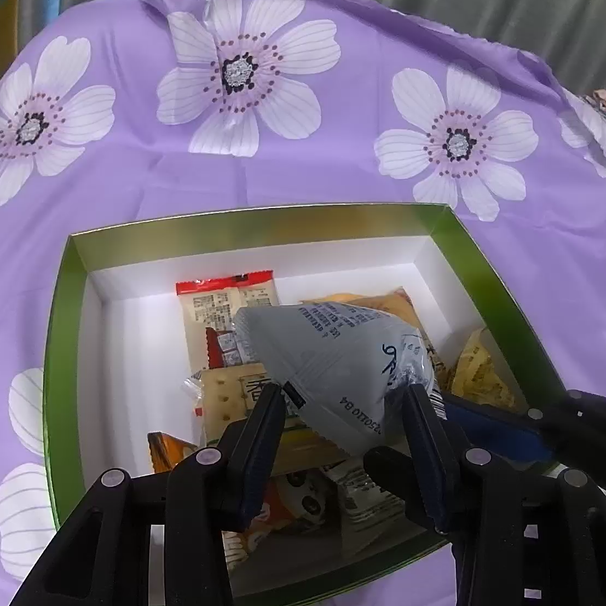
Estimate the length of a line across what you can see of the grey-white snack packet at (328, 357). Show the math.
Actual size ≈ 4.1 cm
Edges: (295, 407), (364, 307)
Apparent size = sqrt((364 - 295)^2 + (407 - 307)^2) = 121 px
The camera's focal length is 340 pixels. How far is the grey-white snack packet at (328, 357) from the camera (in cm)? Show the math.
Depth = focal length * actual size / apparent size = 340 * 4.1 / 121 = 11.5 cm
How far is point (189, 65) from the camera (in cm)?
26.9
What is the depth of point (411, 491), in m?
0.093
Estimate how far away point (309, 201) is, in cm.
32.2
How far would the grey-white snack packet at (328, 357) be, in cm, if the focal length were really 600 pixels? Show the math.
Depth = focal length * actual size / apparent size = 600 * 4.1 / 121 = 20.3 cm
